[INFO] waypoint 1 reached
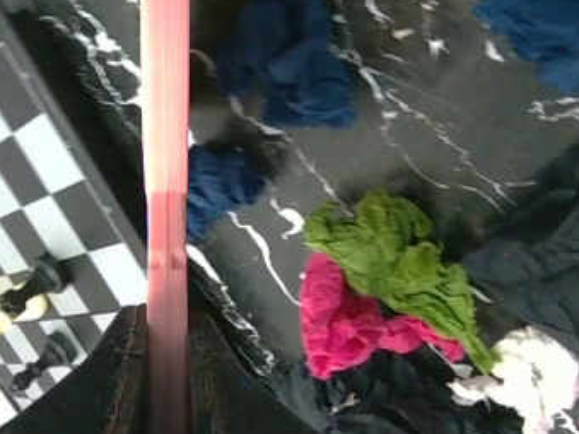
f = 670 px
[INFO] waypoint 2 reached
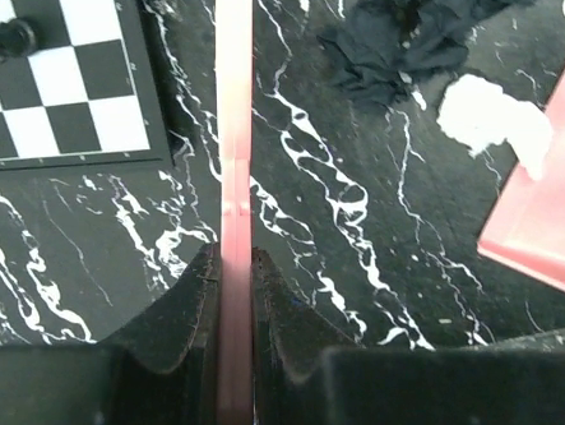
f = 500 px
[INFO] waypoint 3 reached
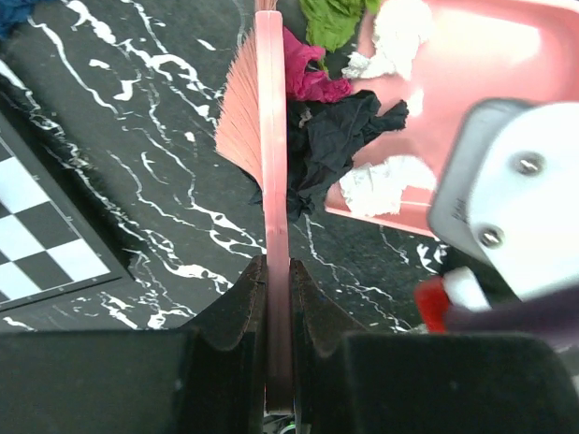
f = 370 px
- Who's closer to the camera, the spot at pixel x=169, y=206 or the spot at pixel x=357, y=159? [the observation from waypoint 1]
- The spot at pixel x=169, y=206 sits closer.
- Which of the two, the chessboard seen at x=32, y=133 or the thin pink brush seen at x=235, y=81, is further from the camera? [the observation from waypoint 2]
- The chessboard is farther.
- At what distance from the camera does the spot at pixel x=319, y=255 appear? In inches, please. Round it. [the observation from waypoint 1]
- Roughly 10in.
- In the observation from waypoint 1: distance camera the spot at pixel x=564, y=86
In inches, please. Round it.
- That's 7in.
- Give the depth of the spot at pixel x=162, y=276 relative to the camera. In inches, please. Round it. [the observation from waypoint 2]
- 16in or so.
